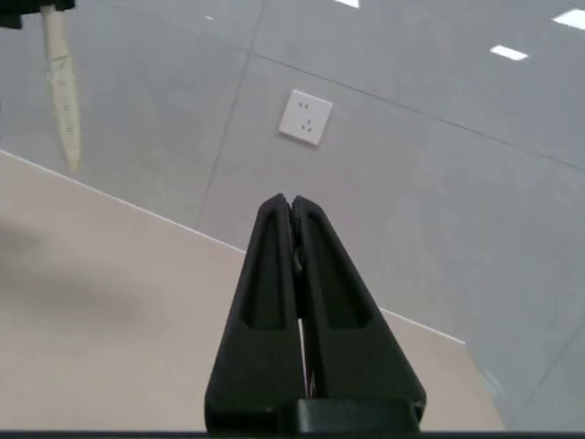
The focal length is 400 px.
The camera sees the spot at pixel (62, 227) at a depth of 63.5 centimeters.
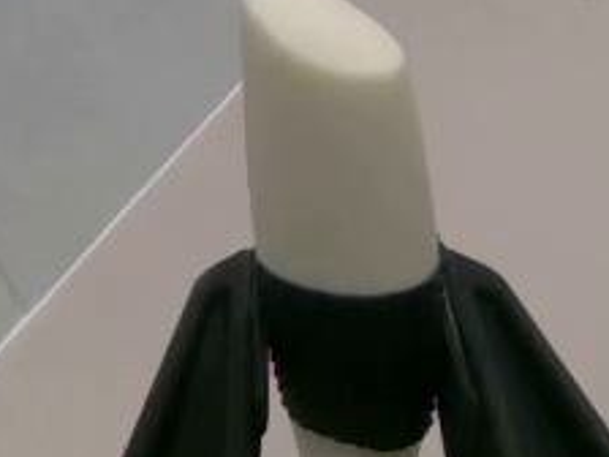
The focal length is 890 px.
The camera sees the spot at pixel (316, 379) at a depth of 10.8 centimeters.
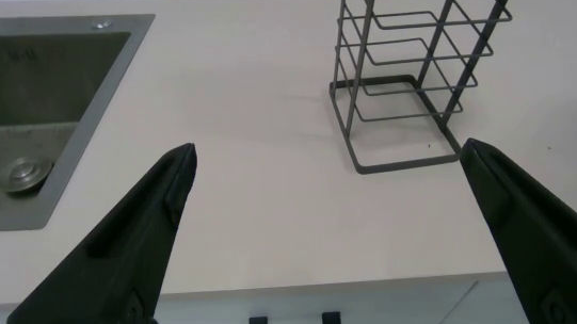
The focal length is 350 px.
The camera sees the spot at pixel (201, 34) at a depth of 57.3 centimeters.
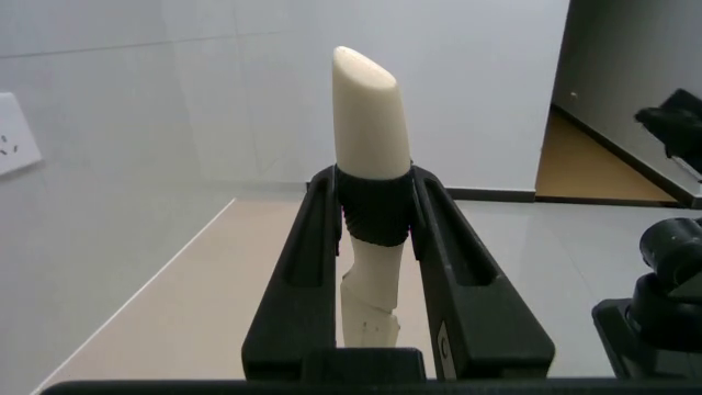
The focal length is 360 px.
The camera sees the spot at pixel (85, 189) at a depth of 55.8 centimeters.
